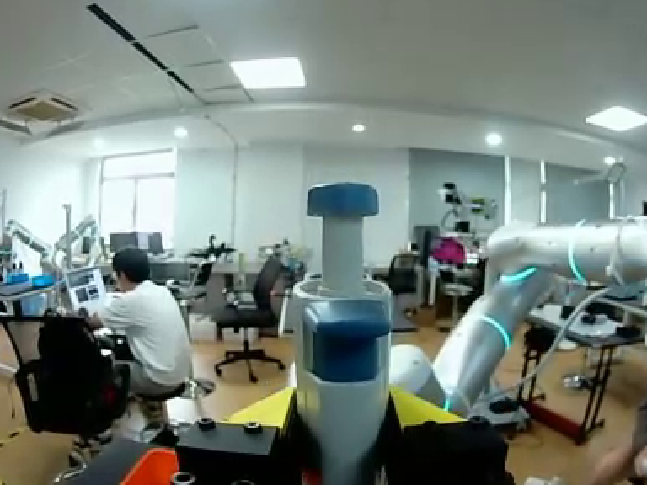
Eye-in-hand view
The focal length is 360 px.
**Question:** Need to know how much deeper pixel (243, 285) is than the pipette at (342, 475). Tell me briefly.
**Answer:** Measured from the camera, pixel (243, 285) sits behind the pipette at (342, 475) by 4.04 m.

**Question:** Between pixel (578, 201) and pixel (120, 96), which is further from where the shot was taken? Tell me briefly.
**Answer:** Seen from the camera, of pixel (120, 96) and pixel (578, 201) the further one is pixel (578, 201).

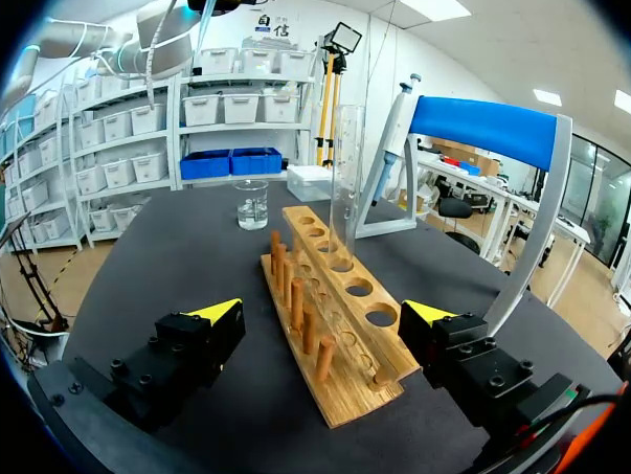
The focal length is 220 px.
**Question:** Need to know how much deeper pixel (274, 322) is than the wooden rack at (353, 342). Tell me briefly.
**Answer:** Measured from the camera, pixel (274, 322) sits behind the wooden rack at (353, 342) by 0.03 m.

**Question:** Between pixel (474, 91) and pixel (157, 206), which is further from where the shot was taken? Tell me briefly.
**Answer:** Seen from the camera, of pixel (157, 206) and pixel (474, 91) the further one is pixel (474, 91).

